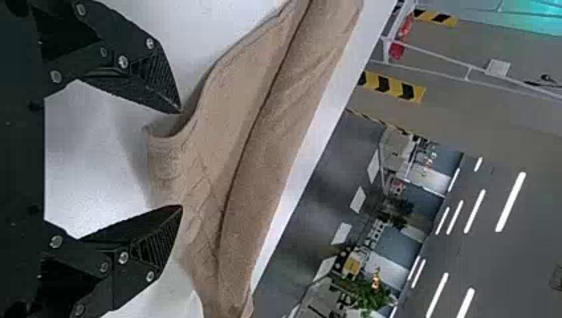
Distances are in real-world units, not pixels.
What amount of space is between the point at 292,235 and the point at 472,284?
418.3 centimetres

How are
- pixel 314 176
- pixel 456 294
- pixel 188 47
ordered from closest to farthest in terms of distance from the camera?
pixel 188 47 → pixel 314 176 → pixel 456 294

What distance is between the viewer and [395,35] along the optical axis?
2007 millimetres

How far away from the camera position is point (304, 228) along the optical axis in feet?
13.37

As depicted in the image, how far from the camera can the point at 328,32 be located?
35.9 centimetres

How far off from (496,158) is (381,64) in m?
1.28

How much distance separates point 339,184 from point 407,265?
37.376ft

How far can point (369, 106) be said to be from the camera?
2.67m

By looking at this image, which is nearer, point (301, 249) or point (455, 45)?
point (455, 45)

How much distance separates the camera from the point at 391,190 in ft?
46.97

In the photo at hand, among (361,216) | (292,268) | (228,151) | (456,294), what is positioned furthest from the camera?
(361,216)

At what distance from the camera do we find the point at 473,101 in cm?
194.2

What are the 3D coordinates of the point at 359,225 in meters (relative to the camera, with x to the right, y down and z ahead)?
(2.539, 2.324, 9.800)

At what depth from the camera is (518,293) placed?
3719 mm

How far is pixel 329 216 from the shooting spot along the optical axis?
17.076ft

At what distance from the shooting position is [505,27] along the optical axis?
2031 mm

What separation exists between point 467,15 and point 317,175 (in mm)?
2182

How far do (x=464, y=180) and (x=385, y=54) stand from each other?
11.13 meters

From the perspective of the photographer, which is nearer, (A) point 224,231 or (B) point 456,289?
(A) point 224,231

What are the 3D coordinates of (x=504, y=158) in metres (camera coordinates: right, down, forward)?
(1.786, 0.005, 2.325)

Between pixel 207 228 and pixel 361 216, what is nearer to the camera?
pixel 207 228

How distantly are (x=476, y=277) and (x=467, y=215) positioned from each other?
3486 millimetres

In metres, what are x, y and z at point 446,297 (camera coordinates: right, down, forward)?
(3.750, 3.263, 6.656)
